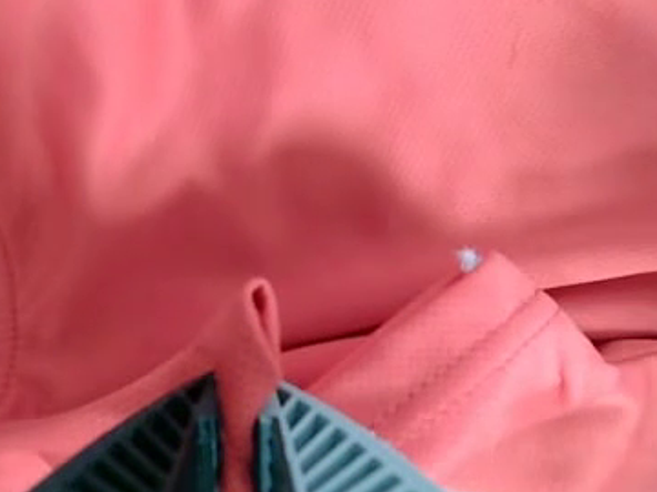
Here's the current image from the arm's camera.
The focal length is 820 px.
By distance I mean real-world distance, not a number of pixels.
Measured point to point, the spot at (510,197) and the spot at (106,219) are 9.3 cm apart.
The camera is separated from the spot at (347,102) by 18.5 cm.
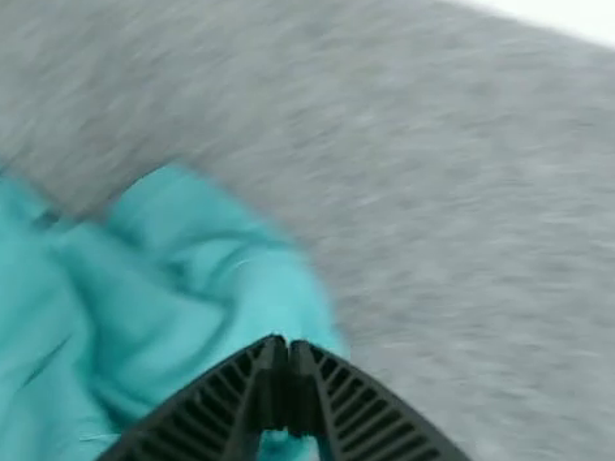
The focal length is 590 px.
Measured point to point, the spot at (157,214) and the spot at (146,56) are 12.1 cm apart.
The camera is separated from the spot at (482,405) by 27.9 cm.
